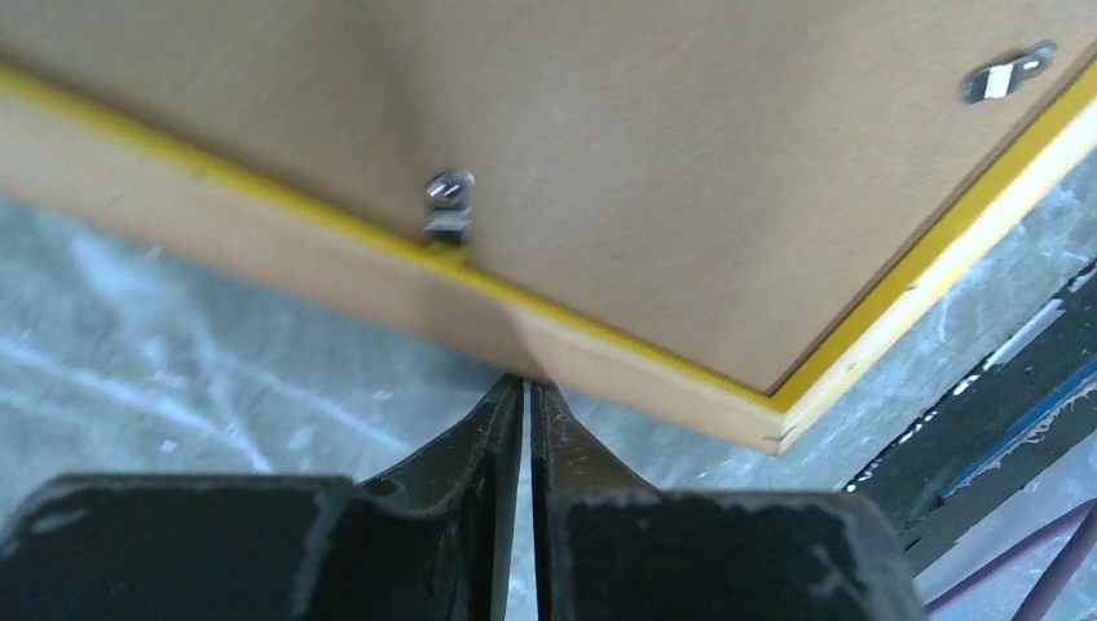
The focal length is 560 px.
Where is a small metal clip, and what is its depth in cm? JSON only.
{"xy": [995, 80], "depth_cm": 12.6}
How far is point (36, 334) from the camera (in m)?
0.109
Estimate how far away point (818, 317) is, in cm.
15.9
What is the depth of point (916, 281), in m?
0.151
